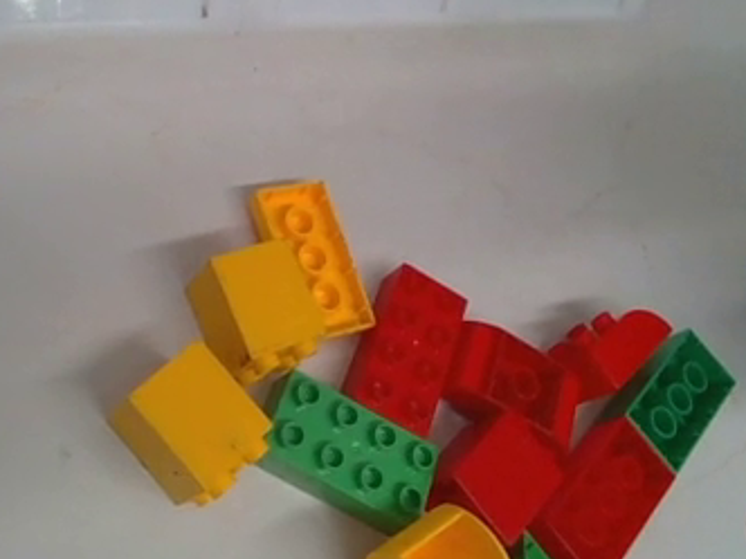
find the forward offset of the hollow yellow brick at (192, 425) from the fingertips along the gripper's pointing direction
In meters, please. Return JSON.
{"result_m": 0.15}

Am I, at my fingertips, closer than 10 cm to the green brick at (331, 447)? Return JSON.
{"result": false}

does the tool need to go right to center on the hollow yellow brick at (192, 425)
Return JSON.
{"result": false}

